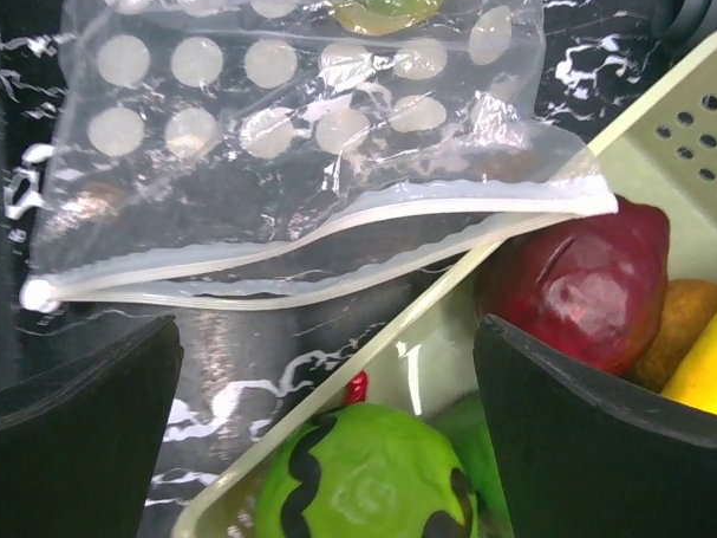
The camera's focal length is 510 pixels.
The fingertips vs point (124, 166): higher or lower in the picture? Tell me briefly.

The fingertips are lower in the picture.

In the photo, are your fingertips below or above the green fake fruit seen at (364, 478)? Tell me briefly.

In the photo, the fingertips are above the green fake fruit seen at (364, 478).

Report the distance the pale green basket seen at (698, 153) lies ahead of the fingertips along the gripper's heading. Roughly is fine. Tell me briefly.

The pale green basket seen at (698, 153): 4 inches.

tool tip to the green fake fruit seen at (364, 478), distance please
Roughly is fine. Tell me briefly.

I'd put it at 2 inches.

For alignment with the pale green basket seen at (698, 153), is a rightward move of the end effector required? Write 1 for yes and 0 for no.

1

